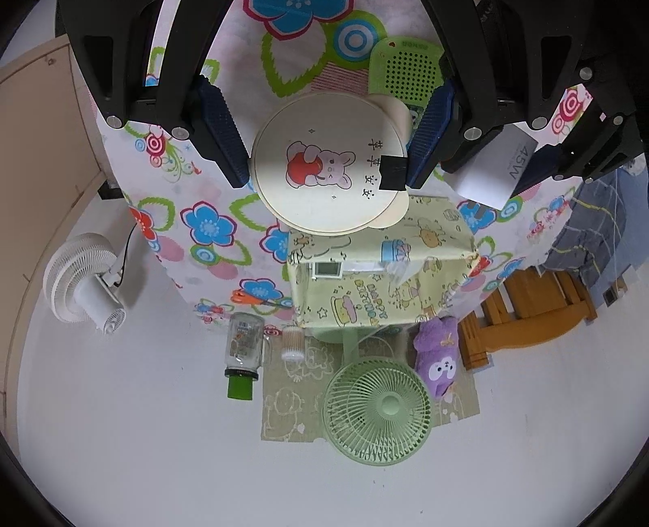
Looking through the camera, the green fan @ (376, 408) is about 341 millimetres away.
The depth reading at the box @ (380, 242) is 224 millimetres.
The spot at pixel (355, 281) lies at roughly 367 millimetres from the camera.
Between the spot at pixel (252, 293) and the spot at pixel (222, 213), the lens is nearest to the spot at pixel (222, 213).
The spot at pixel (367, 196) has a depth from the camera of 118 millimetres.
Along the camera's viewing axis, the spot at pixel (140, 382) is 475 millimetres out.
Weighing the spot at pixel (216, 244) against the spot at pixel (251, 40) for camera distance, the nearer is the spot at pixel (251, 40).
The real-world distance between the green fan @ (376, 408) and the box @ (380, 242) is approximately 293 millimetres.
